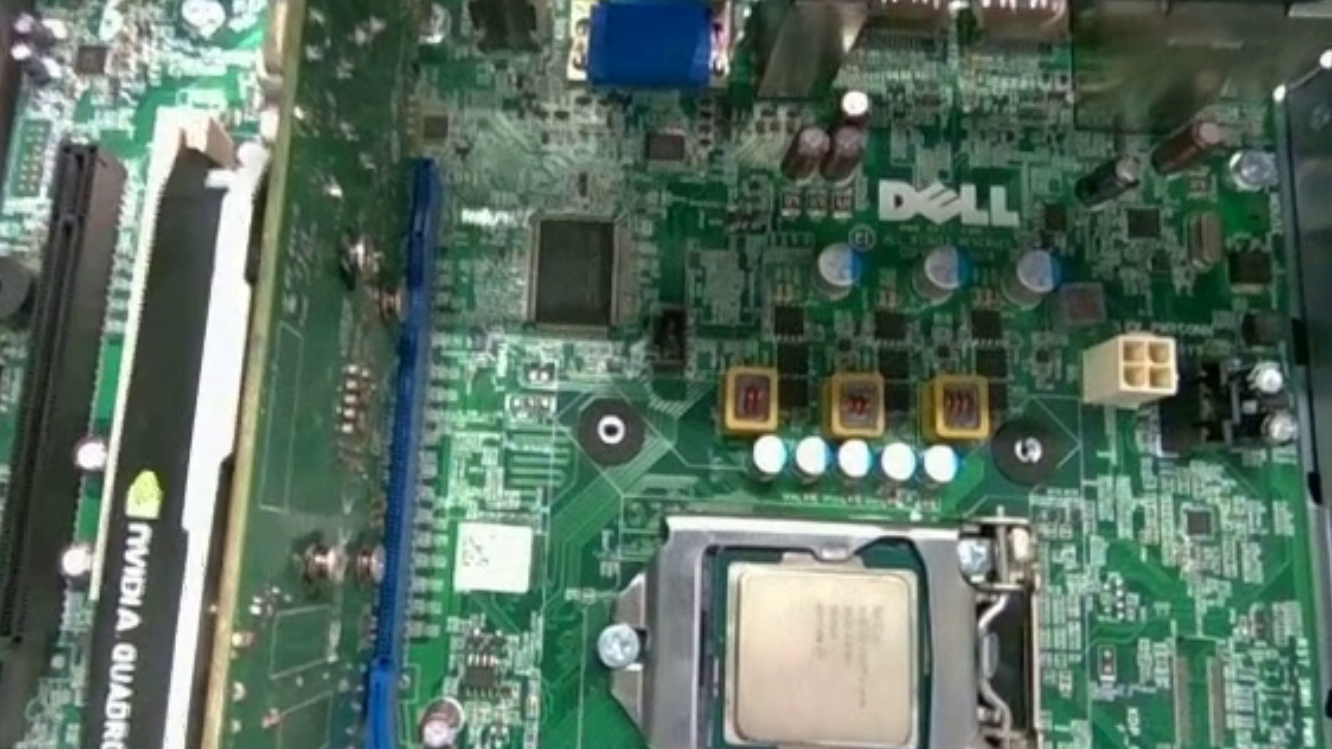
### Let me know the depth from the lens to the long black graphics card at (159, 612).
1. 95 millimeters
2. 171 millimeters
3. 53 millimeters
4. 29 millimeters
1

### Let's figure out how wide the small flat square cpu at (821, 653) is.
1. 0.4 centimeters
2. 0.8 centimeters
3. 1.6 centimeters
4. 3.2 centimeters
4

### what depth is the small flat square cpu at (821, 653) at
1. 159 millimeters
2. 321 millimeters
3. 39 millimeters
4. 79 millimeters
1

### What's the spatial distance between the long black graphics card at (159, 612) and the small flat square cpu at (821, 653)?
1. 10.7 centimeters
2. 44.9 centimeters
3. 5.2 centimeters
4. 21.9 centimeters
1

